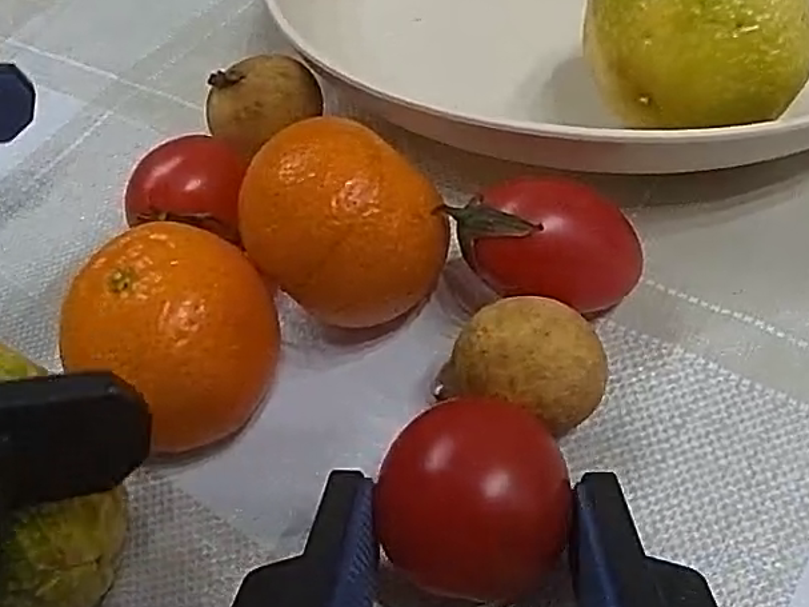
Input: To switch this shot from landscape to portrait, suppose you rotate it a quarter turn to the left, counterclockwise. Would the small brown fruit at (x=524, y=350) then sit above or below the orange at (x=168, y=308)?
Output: above
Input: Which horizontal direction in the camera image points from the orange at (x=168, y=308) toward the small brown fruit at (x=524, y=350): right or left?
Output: right
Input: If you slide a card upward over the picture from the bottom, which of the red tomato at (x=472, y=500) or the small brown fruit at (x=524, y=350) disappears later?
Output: the small brown fruit
